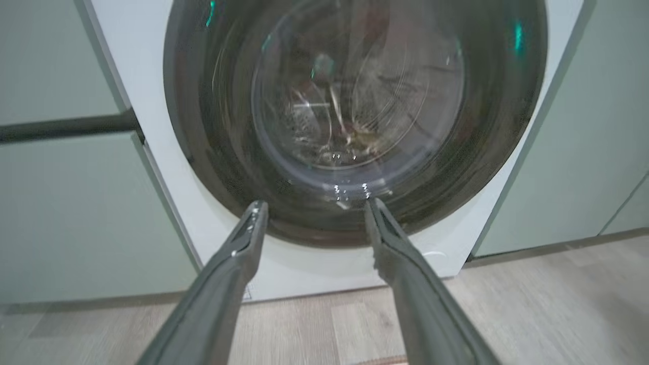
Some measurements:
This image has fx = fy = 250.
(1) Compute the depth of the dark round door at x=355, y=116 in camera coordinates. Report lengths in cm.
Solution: 38.1
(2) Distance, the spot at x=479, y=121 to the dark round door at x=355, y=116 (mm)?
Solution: 180
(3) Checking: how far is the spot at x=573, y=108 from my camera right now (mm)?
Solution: 413
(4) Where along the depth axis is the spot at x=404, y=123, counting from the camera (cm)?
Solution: 39.2
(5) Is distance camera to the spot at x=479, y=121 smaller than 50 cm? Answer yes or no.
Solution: Yes.
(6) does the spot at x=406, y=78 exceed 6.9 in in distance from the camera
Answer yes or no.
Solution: Yes.
